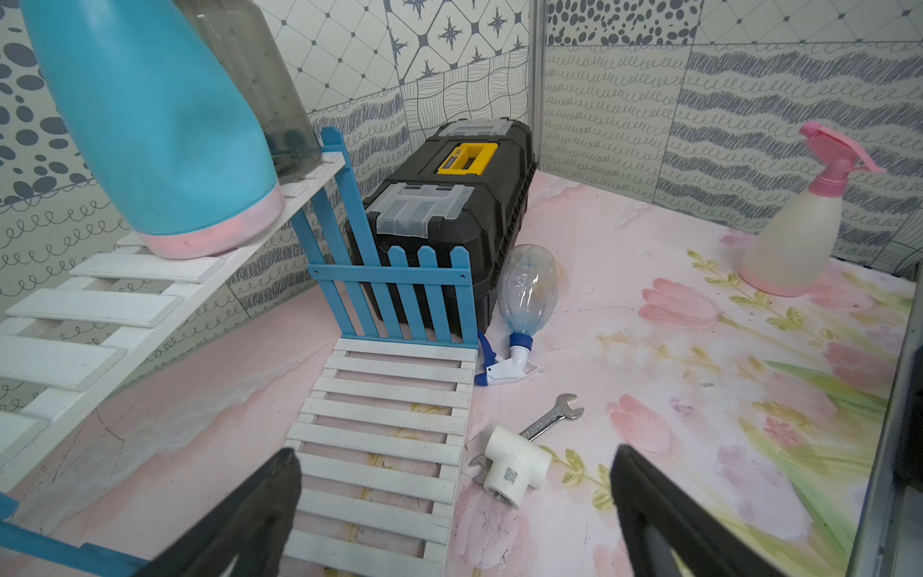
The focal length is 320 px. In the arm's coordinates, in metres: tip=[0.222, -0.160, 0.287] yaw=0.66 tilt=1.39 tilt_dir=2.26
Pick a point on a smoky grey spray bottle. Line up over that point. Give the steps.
Smoky grey spray bottle: pixel (259, 74)
Going straight down, the gripper lands: below the image
Error right in the image ≈ -0.126 m
Error up in the image ≈ 0.218 m
Image right, in the arm's axes = (cos(yaw), sin(yaw)) = (cos(0.66), sin(0.66)) = (0.790, 0.613)
Image up, in the arm's axes = (-sin(yaw), cos(yaw)) = (-0.613, 0.790)
Move = error right × image right + error up × image up = -0.126 × (0.790, 0.613) + 0.218 × (-0.613, 0.790) = (-0.233, 0.095) m
Target = tip + move = (0.222, -0.160) + (-0.233, 0.095) = (-0.011, -0.065) m
Distance to move = √((-0.233)² + 0.095²) = 0.252 m
Lined up to begin with (within 0.02 m)? 0.252 ≥ 0.02, so no
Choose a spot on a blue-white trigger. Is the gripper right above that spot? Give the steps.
Blue-white trigger: pixel (527, 284)
Going straight down, the gripper lands: below the image
Error right in the image ≈ 0.068 m
Error up in the image ≈ 0.305 m
Image right, in the arm's axes = (cos(yaw), sin(yaw)) = (cos(0.66), sin(0.66)) = (0.790, 0.613)
Image up, in the arm's axes = (-sin(yaw), cos(yaw)) = (-0.613, 0.790)
Move = error right × image right + error up × image up = 0.068 × (0.790, 0.613) + 0.305 × (-0.613, 0.790) = (-0.133, 0.283) m
Target = tip + move = (0.222, -0.160) + (-0.133, 0.283) = (0.089, 0.123) m
Distance to move = √((-0.133)² + 0.283²) = 0.313 m
Lined up (within 0.02 m)? 0.313 ≥ 0.02, so no
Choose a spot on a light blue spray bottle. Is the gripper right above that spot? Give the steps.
Light blue spray bottle: pixel (160, 125)
Going straight down, the gripper lands: below the image
Error right in the image ≈ -0.137 m
Error up in the image ≈ 0.128 m
Image right, in the arm's axes = (cos(yaw), sin(yaw)) = (cos(0.66), sin(0.66)) = (0.790, 0.613)
Image up, in the arm's axes = (-sin(yaw), cos(yaw)) = (-0.613, 0.790)
Move = error right × image right + error up × image up = -0.137 × (0.790, 0.613) + 0.128 × (-0.613, 0.790) = (-0.187, 0.017) m
Target = tip + move = (0.222, -0.160) + (-0.187, 0.017) = (0.035, -0.143) m
Distance to move = √((-0.187)² + 0.017²) = 0.188 m
Lined up (within 0.02 m)? 0.188 ≥ 0.02, so no
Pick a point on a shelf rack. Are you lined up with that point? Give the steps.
Shelf rack: pixel (389, 424)
Going straight down, the gripper lands: below the image
Error right in the image ≈ -0.118 m
Error up in the image ≈ 0.161 m
Image right, in the arm's axes = (cos(yaw), sin(yaw)) = (cos(0.66), sin(0.66)) = (0.790, 0.613)
Image up, in the arm's axes = (-sin(yaw), cos(yaw)) = (-0.613, 0.790)
Move = error right × image right + error up × image up = -0.118 × (0.790, 0.613) + 0.161 × (-0.613, 0.790) = (-0.192, 0.055) m
Target = tip + move = (0.222, -0.160) + (-0.192, 0.055) = (0.030, -0.105) m
Distance to move = √((-0.192)² + 0.055²) = 0.200 m
Lined up (within 0.02 m)? 0.200 ≥ 0.02, so no
